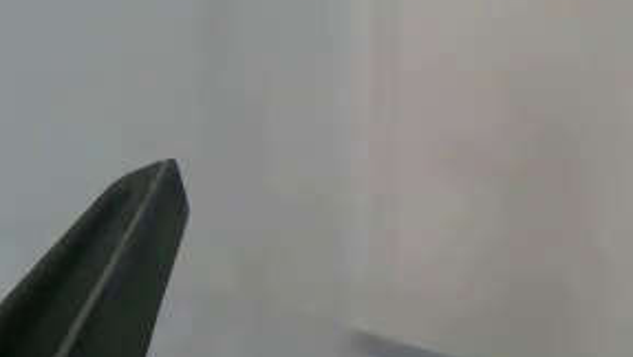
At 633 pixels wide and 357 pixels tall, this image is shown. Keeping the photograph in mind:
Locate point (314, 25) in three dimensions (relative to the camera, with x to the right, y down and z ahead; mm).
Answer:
(0, -116, 554)

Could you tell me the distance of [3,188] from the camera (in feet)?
1.15

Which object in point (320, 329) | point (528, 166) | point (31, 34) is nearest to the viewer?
point (31, 34)

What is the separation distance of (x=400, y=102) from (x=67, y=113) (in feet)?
1.05

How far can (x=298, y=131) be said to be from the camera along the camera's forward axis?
57.5cm

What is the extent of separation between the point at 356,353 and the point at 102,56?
22.56 inches

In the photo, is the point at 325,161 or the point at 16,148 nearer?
the point at 16,148

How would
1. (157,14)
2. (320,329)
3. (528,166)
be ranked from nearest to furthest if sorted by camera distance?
(157,14), (528,166), (320,329)

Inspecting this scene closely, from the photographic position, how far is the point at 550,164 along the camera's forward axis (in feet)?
1.95

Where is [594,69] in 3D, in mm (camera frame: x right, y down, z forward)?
(217, -85, 535)

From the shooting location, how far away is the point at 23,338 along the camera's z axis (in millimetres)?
94

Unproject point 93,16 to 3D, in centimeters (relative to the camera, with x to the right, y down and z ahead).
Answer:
(-10.8, -7.9, 37.0)

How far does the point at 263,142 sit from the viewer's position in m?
0.53

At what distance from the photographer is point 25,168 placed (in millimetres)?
357

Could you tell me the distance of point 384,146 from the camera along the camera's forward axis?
654 mm

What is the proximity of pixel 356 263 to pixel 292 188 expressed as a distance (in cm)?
19.2

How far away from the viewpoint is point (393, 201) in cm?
68.4

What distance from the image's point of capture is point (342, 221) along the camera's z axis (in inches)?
27.69

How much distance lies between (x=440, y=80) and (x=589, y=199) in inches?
6.59

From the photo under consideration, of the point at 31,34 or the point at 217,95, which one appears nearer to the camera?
the point at 31,34

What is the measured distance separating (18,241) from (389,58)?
0.34 meters

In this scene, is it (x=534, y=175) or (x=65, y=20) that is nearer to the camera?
(x=65, y=20)

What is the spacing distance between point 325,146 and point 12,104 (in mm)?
314
